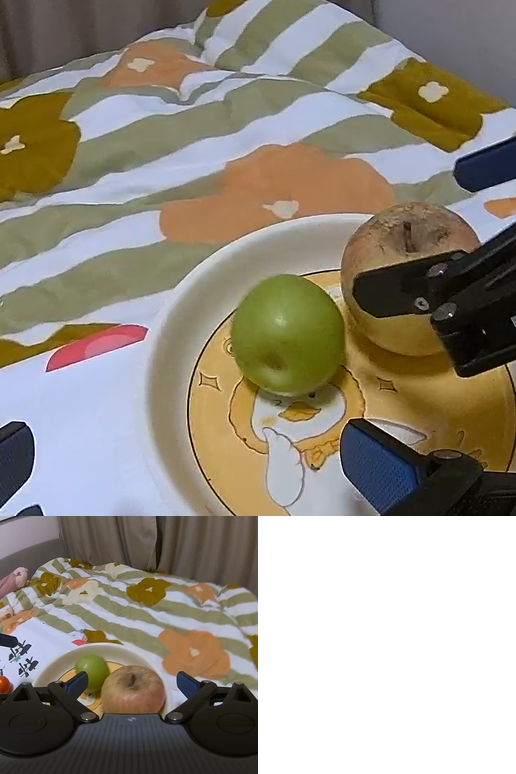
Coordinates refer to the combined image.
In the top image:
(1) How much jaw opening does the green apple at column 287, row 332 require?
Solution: 5.5 cm
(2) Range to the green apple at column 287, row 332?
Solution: 20.9 cm
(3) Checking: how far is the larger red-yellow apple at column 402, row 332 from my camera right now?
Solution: 21.0 cm
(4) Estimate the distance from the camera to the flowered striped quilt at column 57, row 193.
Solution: 71.5 cm
